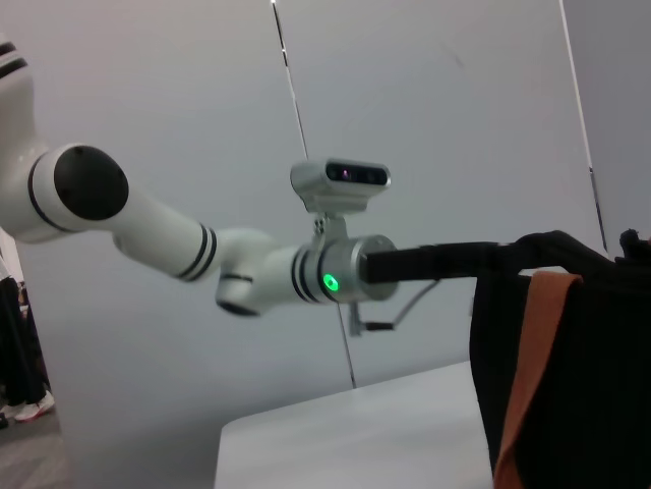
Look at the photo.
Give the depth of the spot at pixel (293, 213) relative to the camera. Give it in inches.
34.1
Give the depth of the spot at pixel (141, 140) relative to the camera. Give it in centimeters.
83.6
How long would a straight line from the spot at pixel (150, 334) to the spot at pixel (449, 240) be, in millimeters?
443
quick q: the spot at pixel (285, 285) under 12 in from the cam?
no
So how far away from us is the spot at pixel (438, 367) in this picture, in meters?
0.907
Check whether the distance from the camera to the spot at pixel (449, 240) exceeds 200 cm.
no
